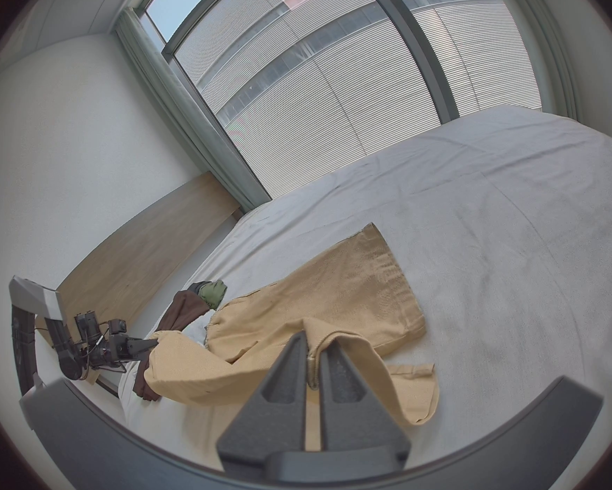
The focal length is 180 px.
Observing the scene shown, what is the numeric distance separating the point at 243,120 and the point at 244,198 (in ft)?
1.893

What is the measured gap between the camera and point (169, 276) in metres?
0.877

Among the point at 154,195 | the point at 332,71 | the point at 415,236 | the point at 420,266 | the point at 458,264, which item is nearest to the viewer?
the point at 458,264

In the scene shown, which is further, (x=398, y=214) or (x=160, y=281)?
(x=160, y=281)

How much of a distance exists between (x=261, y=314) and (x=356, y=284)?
18.6 cm

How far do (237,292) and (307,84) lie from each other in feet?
3.825

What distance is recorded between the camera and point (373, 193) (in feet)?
1.708

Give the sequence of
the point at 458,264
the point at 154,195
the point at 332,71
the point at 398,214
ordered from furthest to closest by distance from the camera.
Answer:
the point at 154,195 > the point at 332,71 > the point at 398,214 > the point at 458,264

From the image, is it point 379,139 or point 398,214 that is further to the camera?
point 379,139

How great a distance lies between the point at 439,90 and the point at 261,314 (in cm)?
127.5

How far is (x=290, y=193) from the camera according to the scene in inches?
46.38

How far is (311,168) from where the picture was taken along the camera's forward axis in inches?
46.96

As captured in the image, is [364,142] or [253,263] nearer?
[253,263]

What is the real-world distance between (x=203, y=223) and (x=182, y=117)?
819mm

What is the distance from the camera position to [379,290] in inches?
9.86

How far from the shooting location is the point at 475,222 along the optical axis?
0.761 ft

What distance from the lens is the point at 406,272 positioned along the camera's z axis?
25.5 centimetres

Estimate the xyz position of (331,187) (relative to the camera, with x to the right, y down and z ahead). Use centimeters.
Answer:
(11.5, -26.6, 80.8)

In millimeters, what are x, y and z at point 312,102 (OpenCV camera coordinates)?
(36, -864, 921)

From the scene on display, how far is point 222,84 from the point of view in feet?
3.151

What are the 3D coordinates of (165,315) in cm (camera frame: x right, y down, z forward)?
(-51.4, 26.2, 54.4)

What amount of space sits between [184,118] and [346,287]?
1.542m

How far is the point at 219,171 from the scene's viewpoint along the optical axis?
124.5 cm
